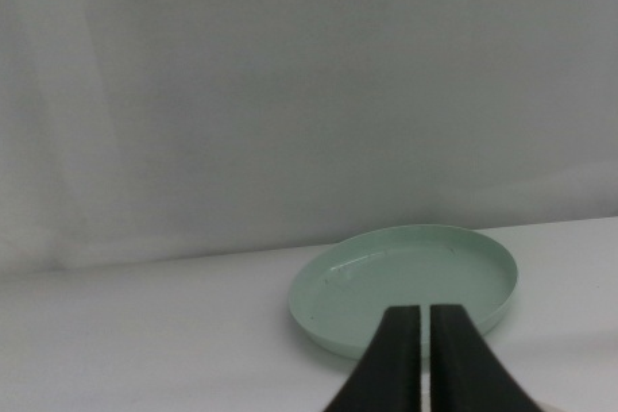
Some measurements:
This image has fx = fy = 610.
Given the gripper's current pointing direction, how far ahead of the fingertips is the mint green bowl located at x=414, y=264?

Around 15 inches.

